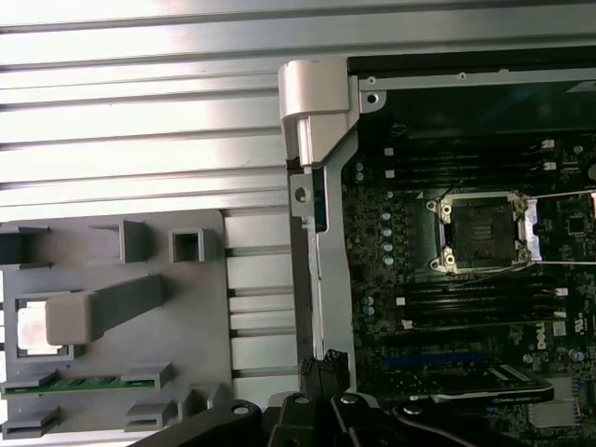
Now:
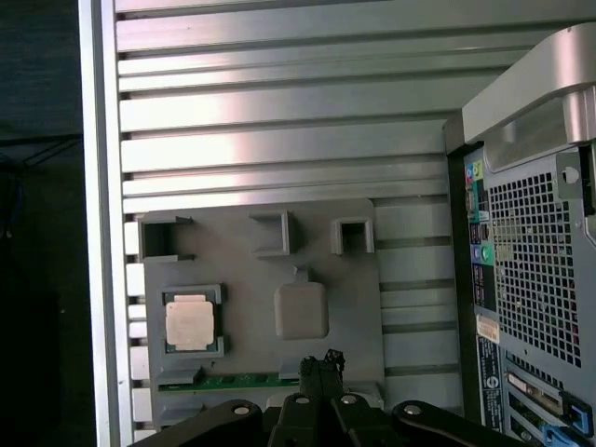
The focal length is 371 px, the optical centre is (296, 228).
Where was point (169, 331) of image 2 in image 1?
[20, 337]
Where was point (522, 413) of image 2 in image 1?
hidden
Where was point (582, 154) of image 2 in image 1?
[314, 176]
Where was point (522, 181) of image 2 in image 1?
hidden
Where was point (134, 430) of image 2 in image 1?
out of view
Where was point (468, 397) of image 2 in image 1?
hidden
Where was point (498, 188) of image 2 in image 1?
hidden
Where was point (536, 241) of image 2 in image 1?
hidden
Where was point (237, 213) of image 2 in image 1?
[93, 223]
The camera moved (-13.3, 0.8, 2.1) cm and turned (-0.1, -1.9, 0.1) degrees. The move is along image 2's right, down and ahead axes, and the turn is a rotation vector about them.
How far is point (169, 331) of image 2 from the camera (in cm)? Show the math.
Same point in image 1: (20, 337)
Lens distortion: small
With the camera's turn undone = (20, 337) rotated by (0.1, 1.9, -0.1) degrees = (39, 334)
Disparity in x = 39 - 169 = -130 px
Pixels from centre = 39 - 296 = -257 px
Depth = (focal length * move right - pixels from centre * move ahead) / disparity = (371 * (-13.3) - (-257) * 2.1) / (-130) = (-4934.3 - (-539.7)) / (-130) = -4394.6 / (-130) = 33.8 cm
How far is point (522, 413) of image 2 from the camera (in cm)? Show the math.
Same point in image 1: hidden, so can't triangulate
Estimated depth ≈ 29.1 cm
